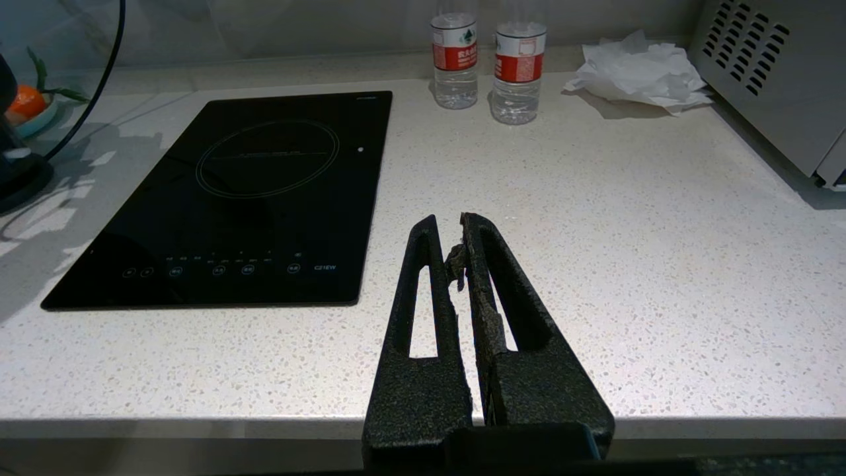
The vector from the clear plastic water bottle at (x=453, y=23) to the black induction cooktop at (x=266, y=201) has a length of 33.6 cm.
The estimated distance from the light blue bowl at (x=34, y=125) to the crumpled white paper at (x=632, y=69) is 91.7 cm.
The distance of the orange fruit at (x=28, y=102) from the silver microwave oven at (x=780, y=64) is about 105.5 cm.
